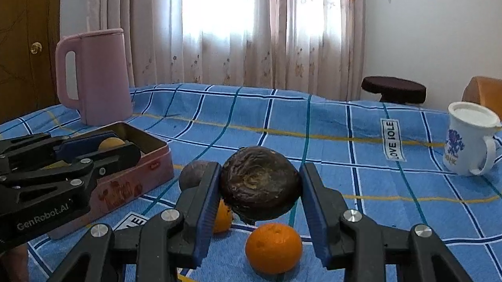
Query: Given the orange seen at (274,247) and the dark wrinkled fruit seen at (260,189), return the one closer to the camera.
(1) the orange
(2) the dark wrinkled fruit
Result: (2)
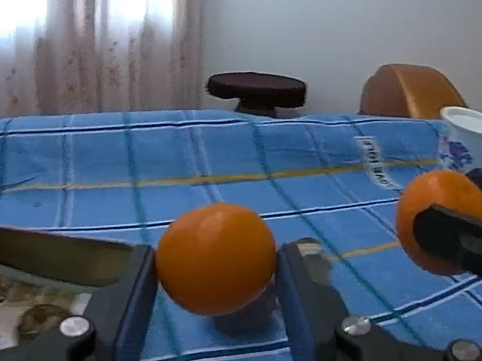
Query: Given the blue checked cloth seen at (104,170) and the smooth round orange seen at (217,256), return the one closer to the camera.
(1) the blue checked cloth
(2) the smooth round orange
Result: (2)
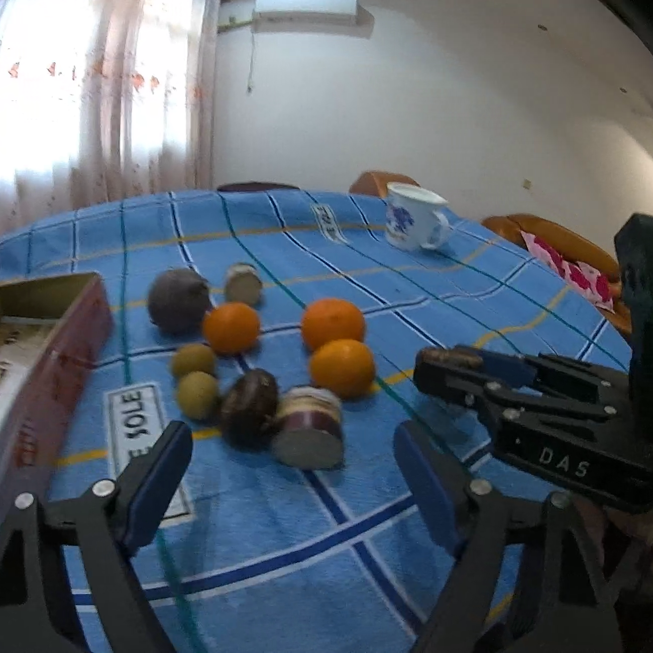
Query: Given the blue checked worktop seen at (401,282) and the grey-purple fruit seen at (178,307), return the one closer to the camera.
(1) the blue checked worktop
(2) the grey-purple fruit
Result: (2)
